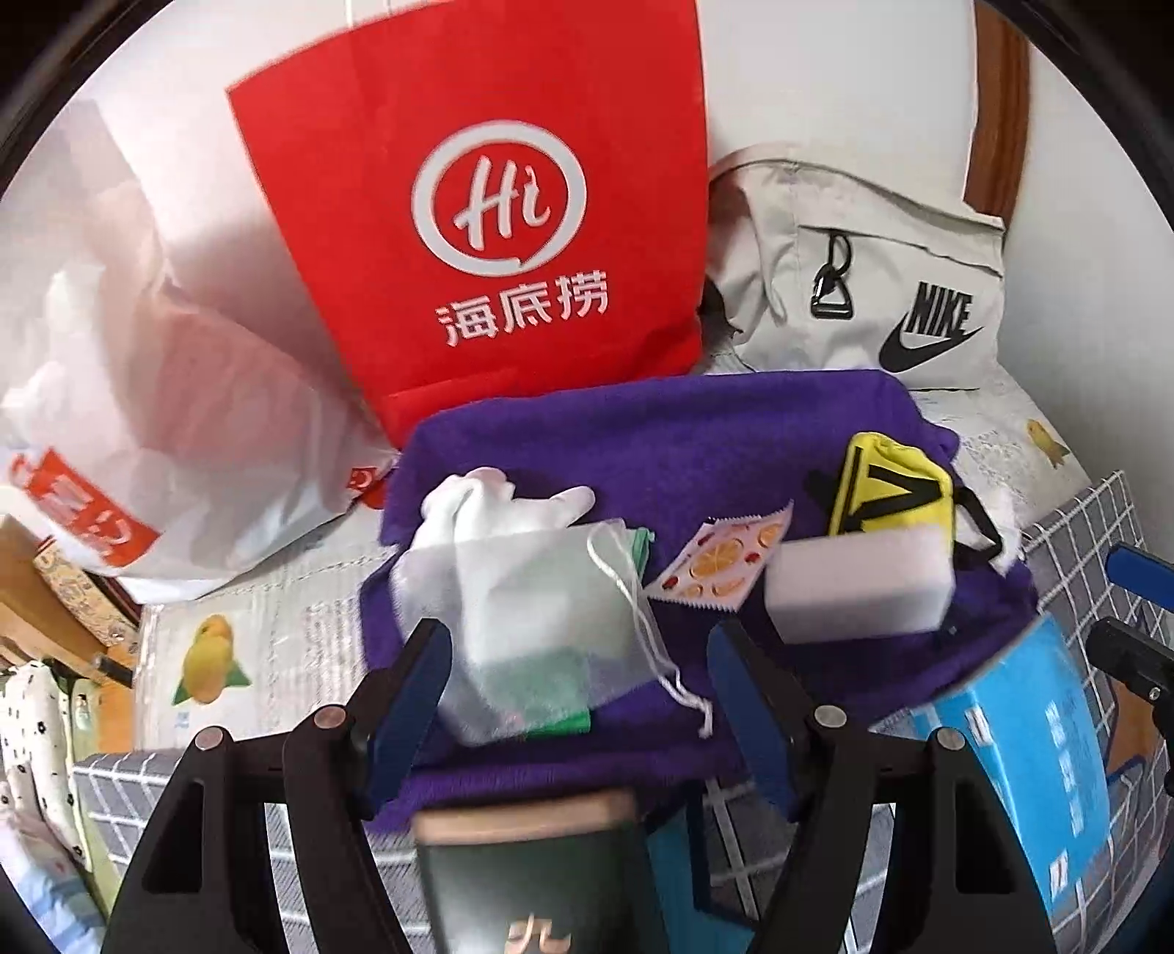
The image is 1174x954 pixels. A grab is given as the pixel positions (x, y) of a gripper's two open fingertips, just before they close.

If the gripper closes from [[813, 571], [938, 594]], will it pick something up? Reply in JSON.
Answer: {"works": false, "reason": "slips"}

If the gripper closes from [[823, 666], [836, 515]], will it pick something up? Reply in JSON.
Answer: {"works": true}

